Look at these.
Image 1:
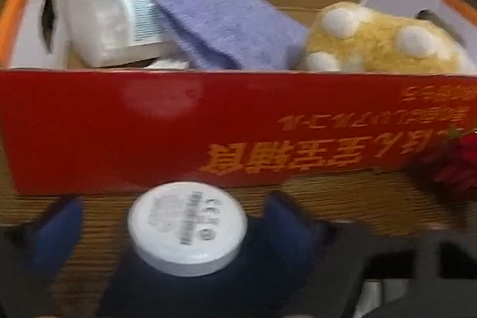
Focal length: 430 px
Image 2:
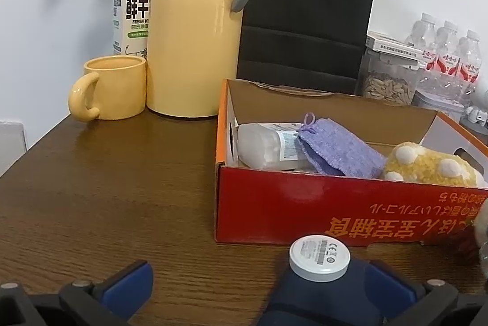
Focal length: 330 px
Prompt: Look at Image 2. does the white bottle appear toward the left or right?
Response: right

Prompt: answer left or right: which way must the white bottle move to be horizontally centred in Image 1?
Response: right

